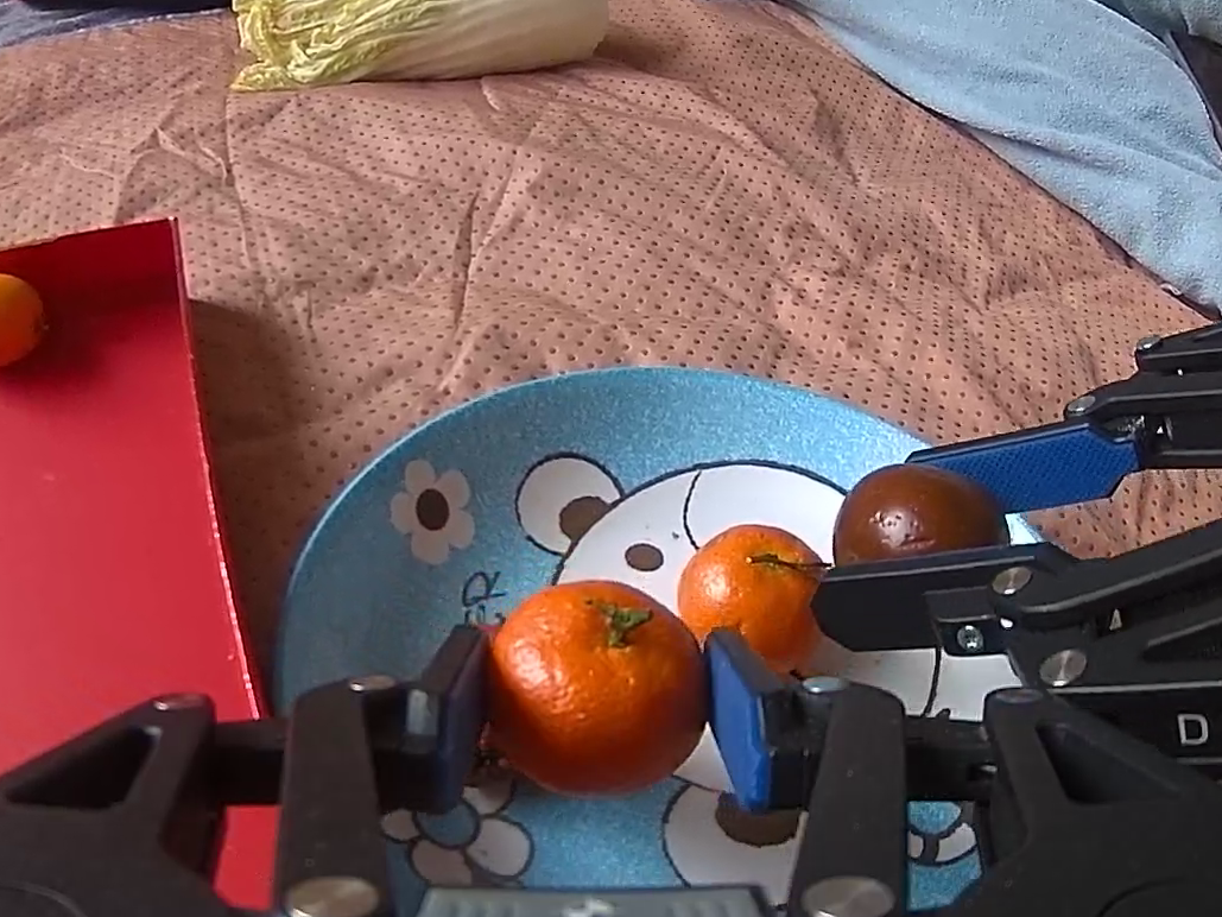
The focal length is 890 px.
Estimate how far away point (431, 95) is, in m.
0.41
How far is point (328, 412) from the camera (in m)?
0.26
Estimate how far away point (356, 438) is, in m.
0.25
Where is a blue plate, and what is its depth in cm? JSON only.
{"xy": [588, 475], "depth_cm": 25.7}
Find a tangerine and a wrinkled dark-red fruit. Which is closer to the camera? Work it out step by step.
Tangerine: pixel (594, 678), depth: about 13.7 cm
Wrinkled dark-red fruit: pixel (905, 512), depth: about 17.0 cm
Comparison: 13.7 < 17.0
Answer: tangerine
